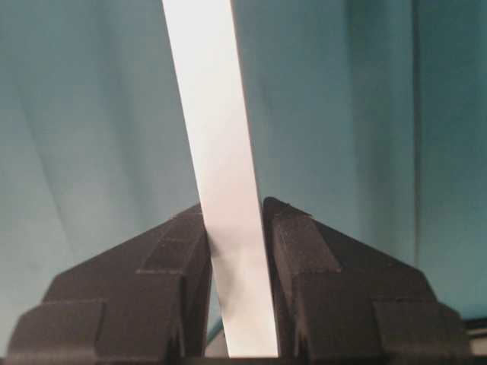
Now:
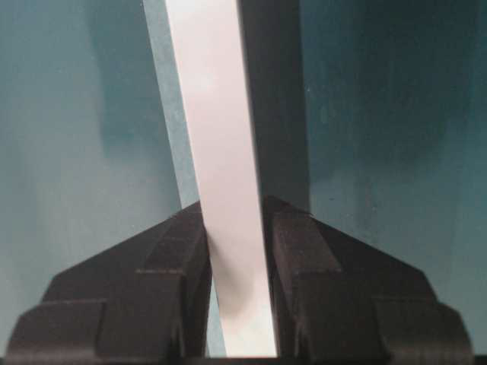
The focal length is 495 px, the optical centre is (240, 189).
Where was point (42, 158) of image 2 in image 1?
[126, 63]
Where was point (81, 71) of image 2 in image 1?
[143, 26]
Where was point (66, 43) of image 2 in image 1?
[138, 15]
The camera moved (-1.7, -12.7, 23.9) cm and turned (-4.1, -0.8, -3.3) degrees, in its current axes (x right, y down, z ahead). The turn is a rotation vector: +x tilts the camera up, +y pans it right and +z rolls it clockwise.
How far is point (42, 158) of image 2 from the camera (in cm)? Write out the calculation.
Same point in image 1: (126, 63)
Lens distortion: small
With the camera's turn undone = (126, 63) rotated by (4.1, 0.8, 3.3) degrees = (139, 19)
Disparity in y = 19 - 158 = -139 px
Pixels from centre = 19 - 189 = -170 px
Depth = (focal length · move down - pixels from centre · move ahead) / disparity = (495 · (-12.7) - (-170) · 23.9) / (-139) = (-6286.5 - (-4063)) / (-139) = -2223.5 / (-139) = 16.0 cm
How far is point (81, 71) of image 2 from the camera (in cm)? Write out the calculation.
Same point in image 1: (143, 26)
Lens distortion: small
With the camera's turn undone = (143, 26) rotated by (4.1, 0.8, 3.3) degrees = (158, -19)
Disparity in y = -19 - 71 = -90 px
Pixels from centre = -19 - 189 = -208 px
Depth = (focal length · move down - pixels from centre · move ahead) / disparity = (495 · (-12.7) - (-208) · 23.9) / (-90) = (-6286.5 - (-4971.2)) / (-90) = -1315.3 / (-90) = 14.6 cm
